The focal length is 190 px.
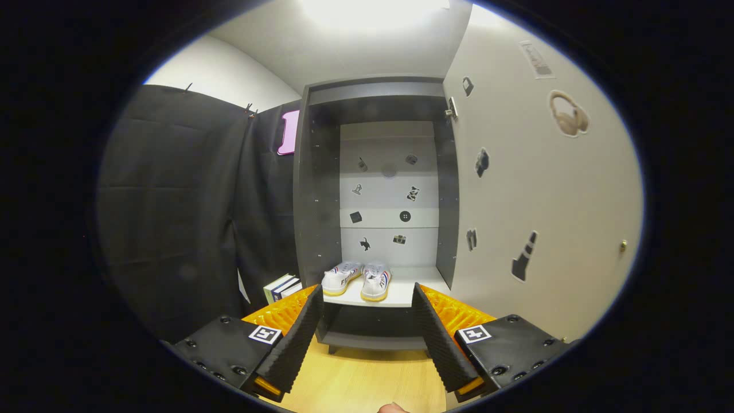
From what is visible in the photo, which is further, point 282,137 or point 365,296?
point 282,137

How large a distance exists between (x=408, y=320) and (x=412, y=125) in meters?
0.802

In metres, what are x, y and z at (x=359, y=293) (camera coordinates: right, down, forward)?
(-0.033, 0.244, 0.462)

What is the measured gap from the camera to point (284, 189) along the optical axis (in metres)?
0.863

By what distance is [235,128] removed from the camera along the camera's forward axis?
87.7 cm

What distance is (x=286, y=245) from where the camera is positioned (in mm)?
876

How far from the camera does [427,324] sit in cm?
9.9

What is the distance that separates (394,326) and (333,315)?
221 millimetres

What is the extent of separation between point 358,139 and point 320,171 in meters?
0.257

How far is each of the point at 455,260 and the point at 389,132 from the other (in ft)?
1.772

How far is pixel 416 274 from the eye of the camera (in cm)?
56.9

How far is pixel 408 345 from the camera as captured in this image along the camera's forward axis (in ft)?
1.374

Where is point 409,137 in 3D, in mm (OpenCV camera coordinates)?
(137, -320, 623)

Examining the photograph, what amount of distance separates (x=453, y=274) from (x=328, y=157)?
522mm

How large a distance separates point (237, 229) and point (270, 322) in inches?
41.90

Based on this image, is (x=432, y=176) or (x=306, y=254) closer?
(x=306, y=254)

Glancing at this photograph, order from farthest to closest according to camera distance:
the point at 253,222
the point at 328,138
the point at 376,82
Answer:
the point at 253,222 → the point at 328,138 → the point at 376,82

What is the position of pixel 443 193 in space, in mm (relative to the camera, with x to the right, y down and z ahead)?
(219, -74, 546)

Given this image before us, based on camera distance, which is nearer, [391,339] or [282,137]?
[391,339]

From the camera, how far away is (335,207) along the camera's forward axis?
0.619 metres

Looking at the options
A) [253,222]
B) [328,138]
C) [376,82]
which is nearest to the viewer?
[376,82]

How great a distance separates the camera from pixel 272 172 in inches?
34.13

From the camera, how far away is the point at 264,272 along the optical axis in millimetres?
881
